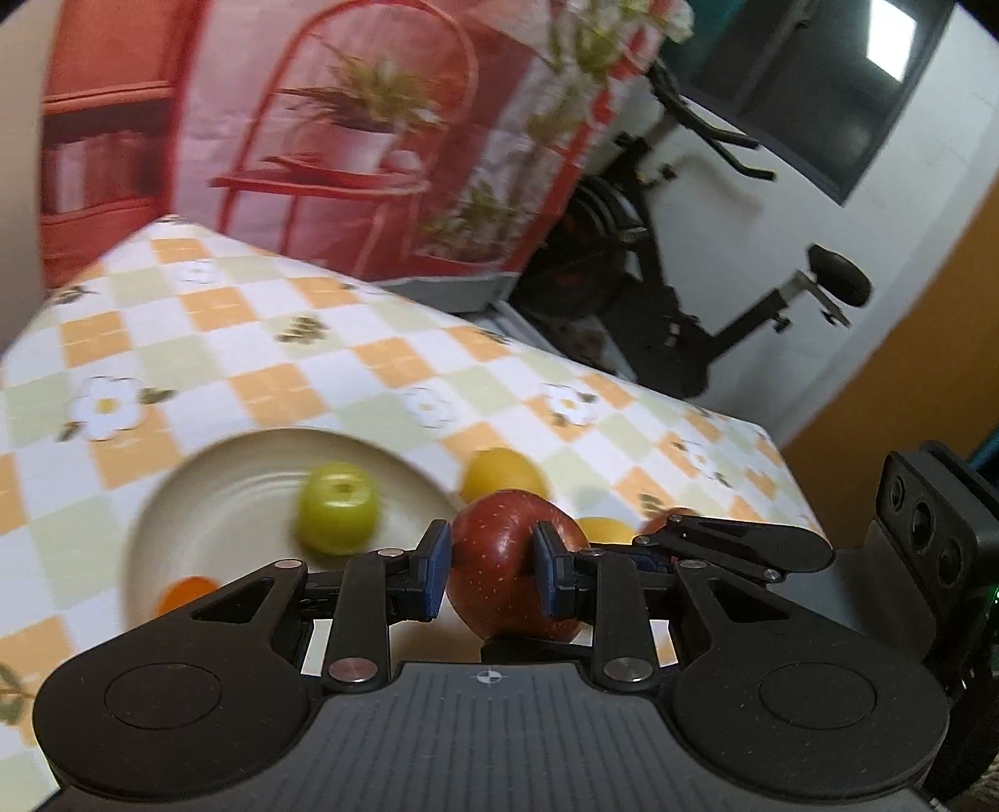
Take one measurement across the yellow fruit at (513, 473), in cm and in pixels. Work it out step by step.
Real span ≈ 4.7 cm
Edge pixels: (464, 476), (541, 472)
Span in the image = √((541 − 464)² + (476 − 472)²) = 77 px
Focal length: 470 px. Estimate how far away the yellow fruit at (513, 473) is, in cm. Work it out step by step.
Distance from the camera = focal length × real span ÷ span in the image = 470 × 4.7 ÷ 77 = 28.7 cm
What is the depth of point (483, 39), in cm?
63.7
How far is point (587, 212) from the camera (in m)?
1.268
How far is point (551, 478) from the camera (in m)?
0.366
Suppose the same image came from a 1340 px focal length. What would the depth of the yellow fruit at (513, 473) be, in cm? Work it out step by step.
Distance from the camera = focal length × real span ÷ span in the image = 1340 × 4.7 ÷ 77 = 81.8 cm
